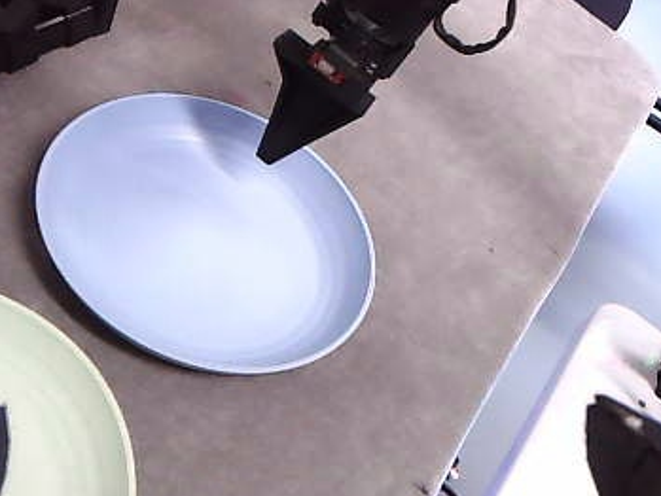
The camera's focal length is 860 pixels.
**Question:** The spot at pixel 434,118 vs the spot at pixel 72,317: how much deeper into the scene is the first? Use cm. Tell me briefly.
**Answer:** About 24.4 cm.

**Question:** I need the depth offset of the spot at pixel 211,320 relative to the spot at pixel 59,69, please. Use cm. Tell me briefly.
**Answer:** Just about -7.3 cm.

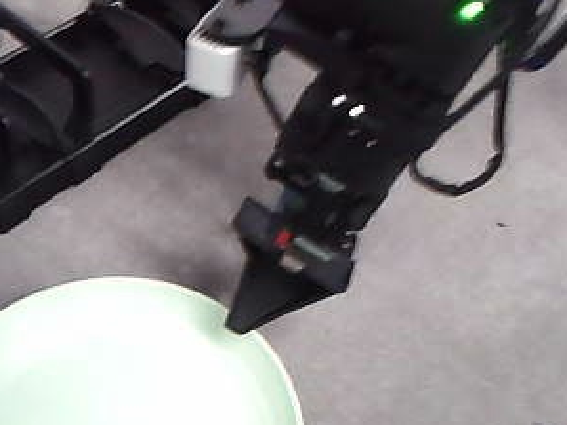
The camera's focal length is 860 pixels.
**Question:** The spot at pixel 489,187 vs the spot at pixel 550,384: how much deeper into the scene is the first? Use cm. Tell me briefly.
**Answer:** About 9.7 cm.

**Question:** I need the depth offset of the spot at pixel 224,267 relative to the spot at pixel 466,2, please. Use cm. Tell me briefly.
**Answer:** Just about 19.9 cm.

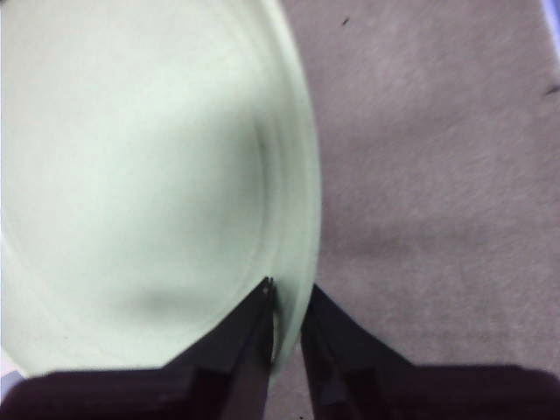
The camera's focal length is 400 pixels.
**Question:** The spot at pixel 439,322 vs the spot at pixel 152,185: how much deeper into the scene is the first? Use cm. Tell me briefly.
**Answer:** About 12.8 cm.

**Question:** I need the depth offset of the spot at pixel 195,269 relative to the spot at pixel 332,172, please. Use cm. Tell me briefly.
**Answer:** Just about -16.9 cm.

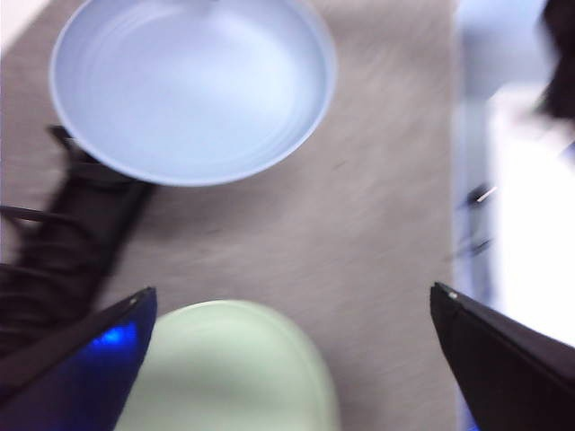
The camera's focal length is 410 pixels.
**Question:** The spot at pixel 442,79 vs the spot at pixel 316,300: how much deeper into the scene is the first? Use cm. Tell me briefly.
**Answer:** About 13.7 cm.

